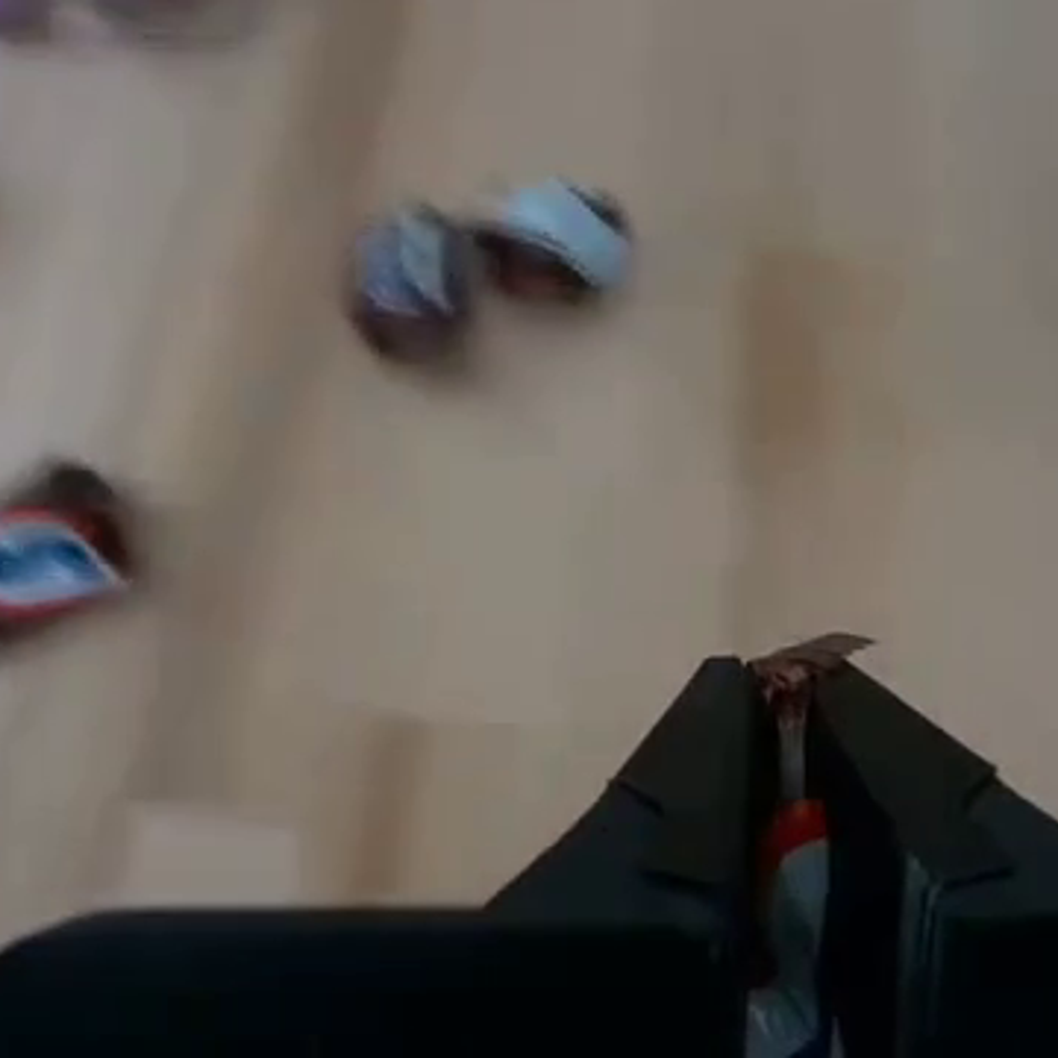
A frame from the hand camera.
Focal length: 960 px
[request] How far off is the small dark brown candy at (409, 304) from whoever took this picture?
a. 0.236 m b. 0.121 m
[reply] a
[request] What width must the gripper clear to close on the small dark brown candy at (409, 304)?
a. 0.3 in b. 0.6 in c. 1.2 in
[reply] c
